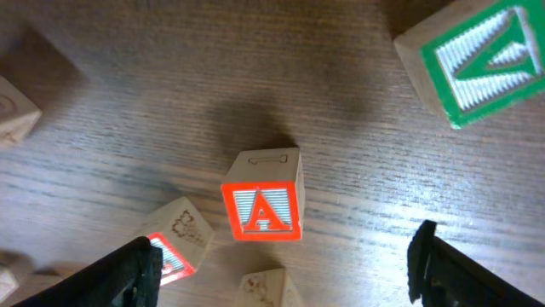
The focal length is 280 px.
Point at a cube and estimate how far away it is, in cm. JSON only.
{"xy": [176, 228], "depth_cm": 13.8}
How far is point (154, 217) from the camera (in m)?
0.153
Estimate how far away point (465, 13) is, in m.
0.077
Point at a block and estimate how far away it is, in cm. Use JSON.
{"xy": [264, 182], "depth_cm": 10.8}
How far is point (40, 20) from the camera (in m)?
0.123
